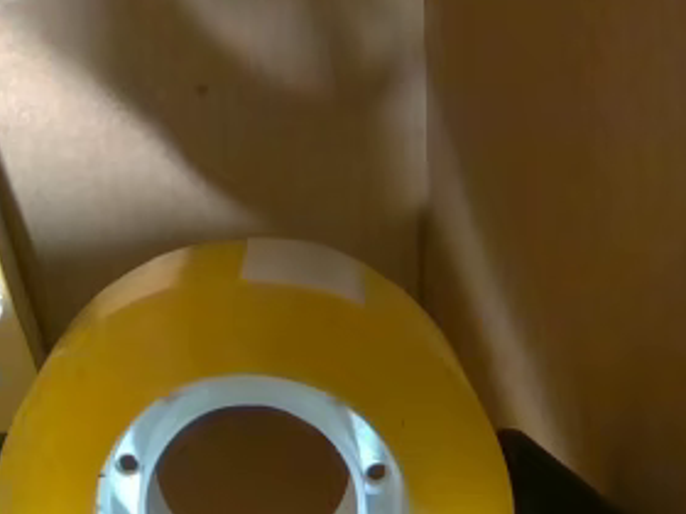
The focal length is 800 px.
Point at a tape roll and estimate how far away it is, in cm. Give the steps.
Location: (256, 334)
Edge pixels: (5, 446), (495, 443)
Apparent span = √((495 - 5)² + (446 - 443)²) = 490 px
Actual span ≈ 4.4 cm
Distance = focal length · actual span / apparent span = 800 · 4.4 / 490 = 7.2 cm
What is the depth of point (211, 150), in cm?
14.9
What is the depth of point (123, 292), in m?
0.076
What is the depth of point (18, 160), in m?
0.147
